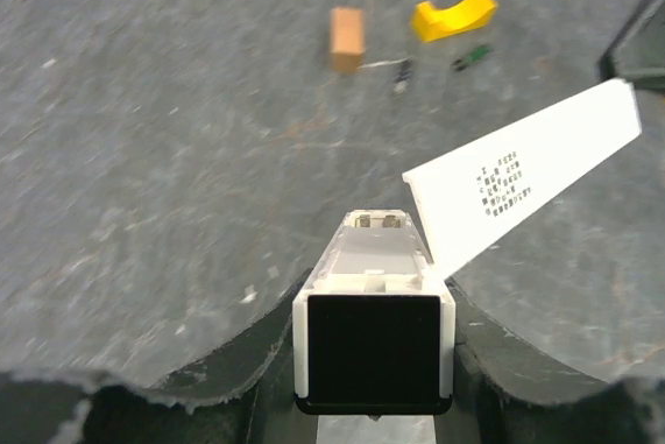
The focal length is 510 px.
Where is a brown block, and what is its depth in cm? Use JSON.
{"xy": [346, 35], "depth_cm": 41.4}
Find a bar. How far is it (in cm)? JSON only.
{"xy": [376, 274], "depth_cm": 10.7}
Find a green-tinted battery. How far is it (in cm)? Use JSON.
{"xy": [473, 55], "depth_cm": 46.3}
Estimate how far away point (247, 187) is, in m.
0.363
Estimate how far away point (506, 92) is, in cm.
46.2
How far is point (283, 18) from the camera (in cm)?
44.0
